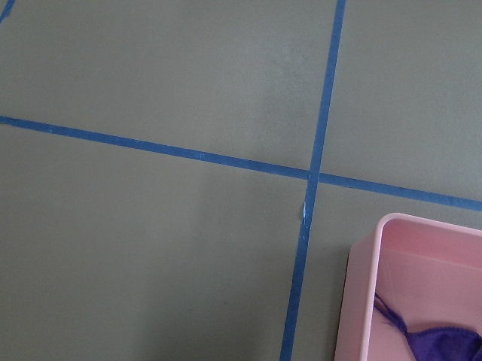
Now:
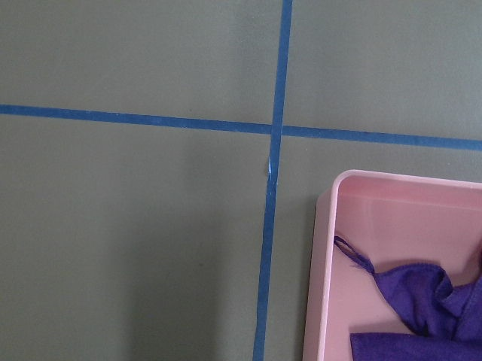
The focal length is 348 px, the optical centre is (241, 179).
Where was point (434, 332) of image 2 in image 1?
out of view
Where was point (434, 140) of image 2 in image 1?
[469, 202]
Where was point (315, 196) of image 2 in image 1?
[348, 245]
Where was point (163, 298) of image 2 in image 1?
[182, 334]
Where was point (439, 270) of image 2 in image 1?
[476, 337]
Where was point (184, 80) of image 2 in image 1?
[230, 122]
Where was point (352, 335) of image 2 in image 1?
out of view
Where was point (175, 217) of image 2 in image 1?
[205, 251]
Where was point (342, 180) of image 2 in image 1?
[386, 222]
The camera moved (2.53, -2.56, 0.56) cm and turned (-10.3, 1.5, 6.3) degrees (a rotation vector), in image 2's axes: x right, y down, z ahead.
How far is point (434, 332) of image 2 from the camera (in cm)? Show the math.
Match in image 1: out of view, so can't triangulate
Estimated depth ≈ 32.1 cm
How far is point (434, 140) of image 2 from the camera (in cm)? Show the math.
Match in image 1: (469, 202)
Lens distortion: small
With the camera's turn undone = (469, 202) rotated by (10.3, -1.5, -6.3) degrees = (456, 115)
Parallax in y = 115 - 140 = -25 px
Pixels from centre = 115 - 179 = -64 px
Depth = (focal length · move down - pixels from centre · move ahead) / parallax = (348 · (-2.56) - (-64) · 0.56) / (-25) = (-890.88 - (-35.84)) / (-25) = -855.04 / (-25) = 34.2 cm
